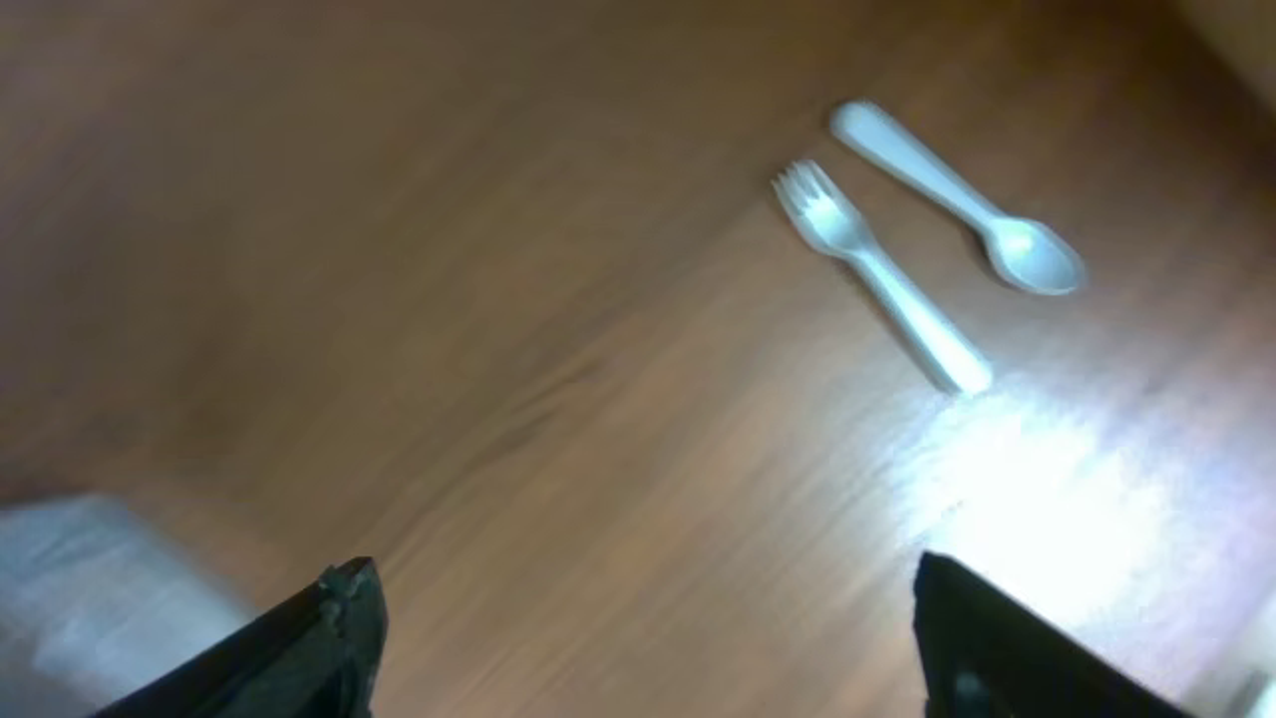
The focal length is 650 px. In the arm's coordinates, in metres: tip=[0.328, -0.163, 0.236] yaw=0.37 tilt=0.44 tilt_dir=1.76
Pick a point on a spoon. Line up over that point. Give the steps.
Spoon: pixel (1039, 266)
Where the gripper would land: (594, 426)
Error right in the image ≈ 0.245 m
Error up in the image ≈ 0.089 m
Image right, in the arm's axes = (cos(yaw), sin(yaw)) = (cos(0.37), sin(0.37)) = (0.932, 0.362)
Image up, in the arm's axes = (-sin(yaw), cos(yaw)) = (-0.362, 0.932)
Move = error right * image right + error up * image up = 0.245 * (0.932, 0.362) + 0.089 * (-0.362, 0.932) = (0.196, 0.172) m
New position = tip + move = (0.328, -0.163) + (0.196, 0.172) = (0.524, 0.009) m
Distance to move = sqrt(0.196^2 + 0.172^2) = 0.261 m
Lined up before the move (within 0.02 m)? 0.261 >= 0.02, so no
